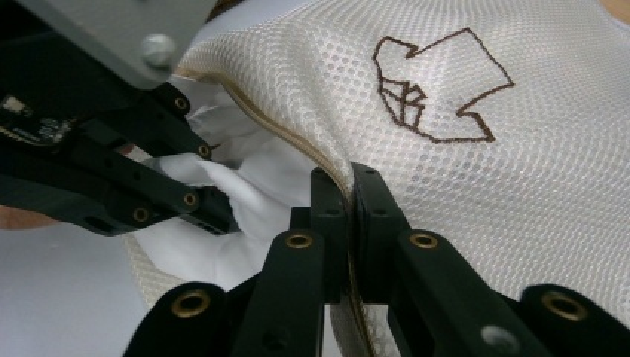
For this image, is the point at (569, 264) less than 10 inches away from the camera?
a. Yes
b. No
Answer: a
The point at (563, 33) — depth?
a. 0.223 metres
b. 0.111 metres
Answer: a
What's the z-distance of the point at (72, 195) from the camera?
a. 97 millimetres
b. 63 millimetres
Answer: a
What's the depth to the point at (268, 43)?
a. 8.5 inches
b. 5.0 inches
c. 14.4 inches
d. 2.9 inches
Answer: b
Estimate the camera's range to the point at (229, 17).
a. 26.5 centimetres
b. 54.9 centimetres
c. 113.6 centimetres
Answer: a
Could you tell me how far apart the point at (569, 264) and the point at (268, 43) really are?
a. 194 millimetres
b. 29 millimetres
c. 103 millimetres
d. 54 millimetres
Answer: a
